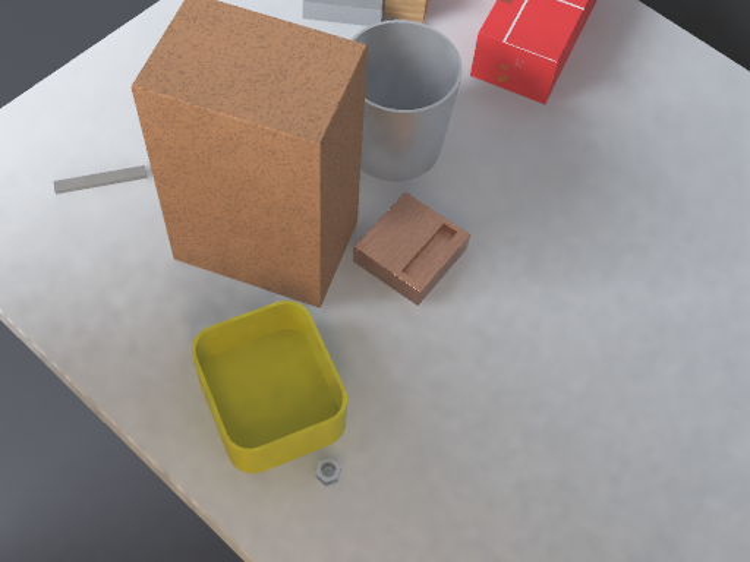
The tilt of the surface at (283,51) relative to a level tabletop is 0 degrees.
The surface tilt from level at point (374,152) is 86 degrees.
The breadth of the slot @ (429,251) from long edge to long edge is 0.013 m.
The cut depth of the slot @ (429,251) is 0.008 m.
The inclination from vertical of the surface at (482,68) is 0 degrees.
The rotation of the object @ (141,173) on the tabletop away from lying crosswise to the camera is 14 degrees.
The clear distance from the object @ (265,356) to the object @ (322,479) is 0.011 m.
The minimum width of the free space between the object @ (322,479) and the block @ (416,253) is 0.142 m.
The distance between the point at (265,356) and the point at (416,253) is 0.140 m.
